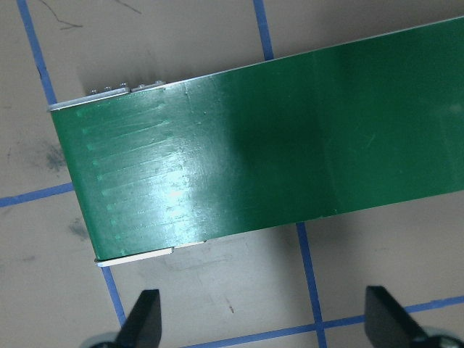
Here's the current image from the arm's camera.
the green conveyor belt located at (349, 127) forward offset from fingertips along the tool axis: 15.1 centimeters.
the green conveyor belt lateral side relative to the gripper: Right.
Cam-frame gripper up/down to face the green conveyor belt: Up.
